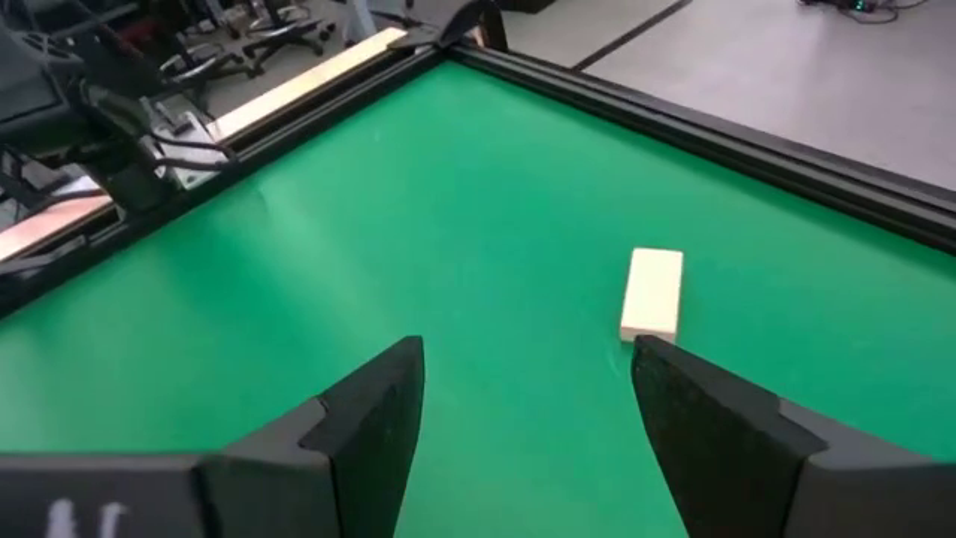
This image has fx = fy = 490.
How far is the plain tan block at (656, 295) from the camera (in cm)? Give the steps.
Physical span ~ 3.0 cm
Edges: (625, 293), (680, 297)
Span in the image = sqrt((680 - 625)**2 + (297 - 293)**2) = 55 px
Depth = focal length * physical span / span in the image = 490 * 3.0 / 55 = 26.7 cm
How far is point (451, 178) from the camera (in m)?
0.41
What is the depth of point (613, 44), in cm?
200.1
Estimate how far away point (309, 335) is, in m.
0.34
